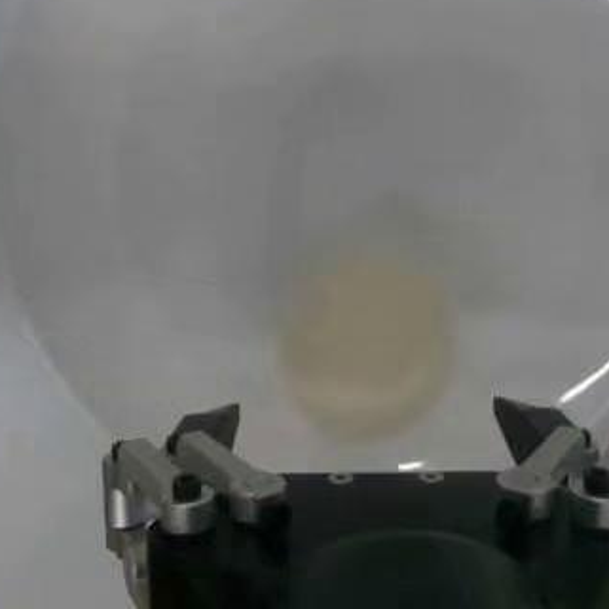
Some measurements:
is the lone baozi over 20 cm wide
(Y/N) N.
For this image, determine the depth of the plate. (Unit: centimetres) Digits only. 26.1
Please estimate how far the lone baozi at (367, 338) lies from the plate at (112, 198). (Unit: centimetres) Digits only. 12.8
